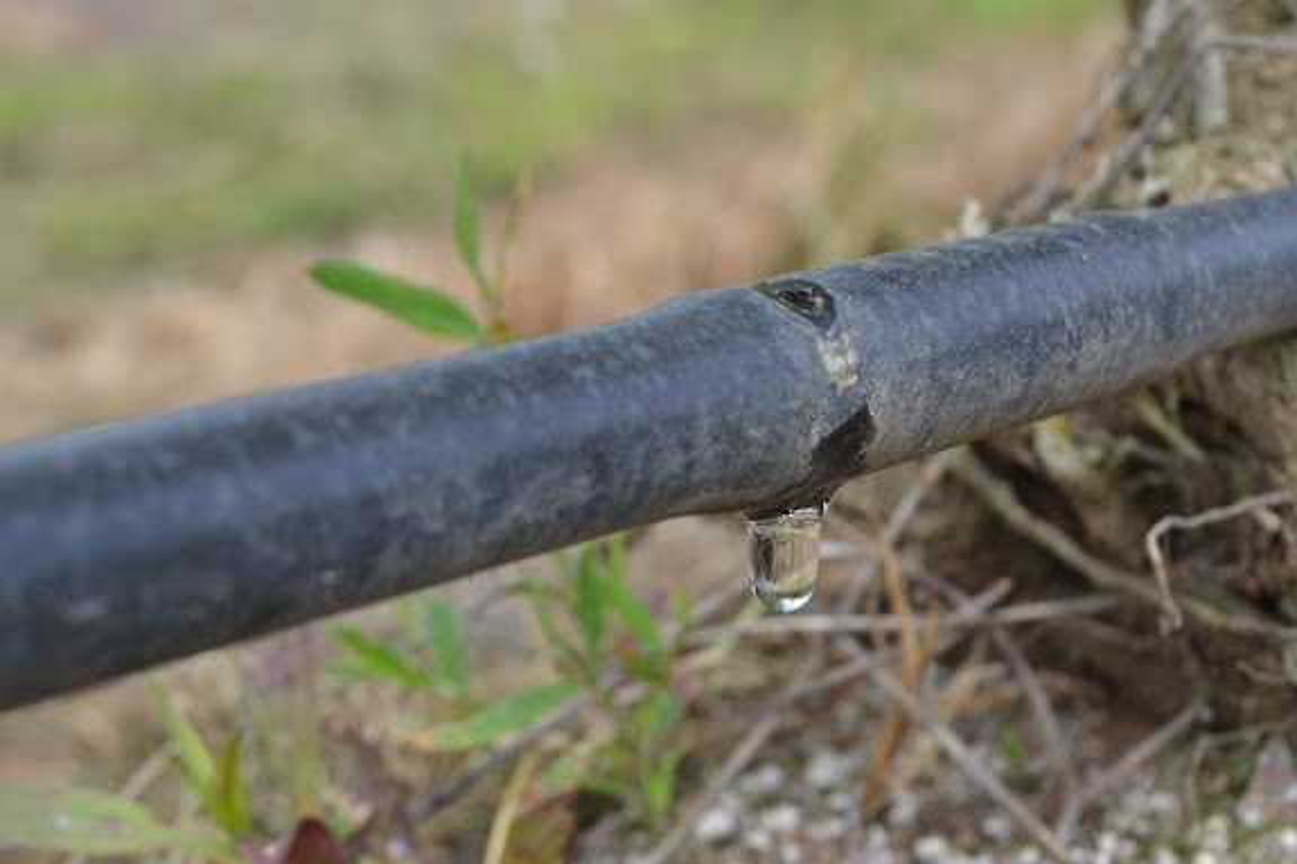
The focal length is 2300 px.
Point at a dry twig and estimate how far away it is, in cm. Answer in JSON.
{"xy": [1192, 524], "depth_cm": 38.4}
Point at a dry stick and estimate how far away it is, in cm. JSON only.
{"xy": [950, 621], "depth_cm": 44.8}
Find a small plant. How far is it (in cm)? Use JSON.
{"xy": [431, 298], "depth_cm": 40.2}
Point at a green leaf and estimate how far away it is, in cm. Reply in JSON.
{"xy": [497, 718], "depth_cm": 41.2}
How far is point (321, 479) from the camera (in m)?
0.279
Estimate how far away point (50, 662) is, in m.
0.270
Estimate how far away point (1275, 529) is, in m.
0.399
